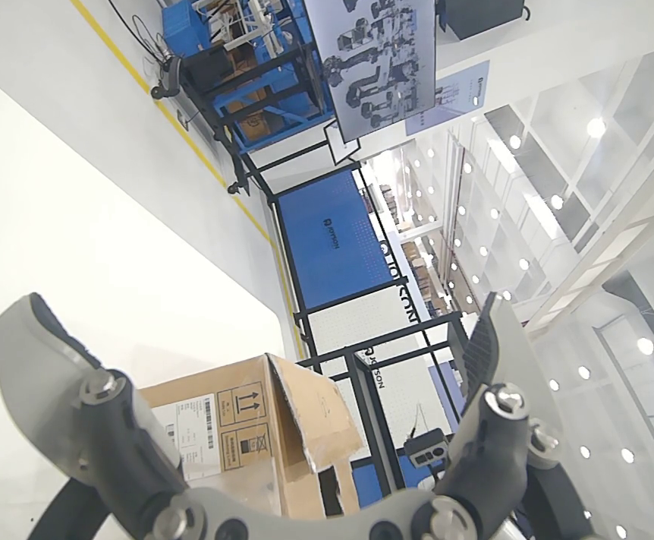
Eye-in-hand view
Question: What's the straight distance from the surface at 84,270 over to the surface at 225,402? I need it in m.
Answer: 0.203

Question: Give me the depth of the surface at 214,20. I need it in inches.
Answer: 121.7

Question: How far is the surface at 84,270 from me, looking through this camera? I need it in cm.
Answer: 36.4

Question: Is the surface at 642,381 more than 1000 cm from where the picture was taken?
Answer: no

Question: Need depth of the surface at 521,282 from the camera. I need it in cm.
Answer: 523.2

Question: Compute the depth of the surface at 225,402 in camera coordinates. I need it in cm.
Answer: 34.1

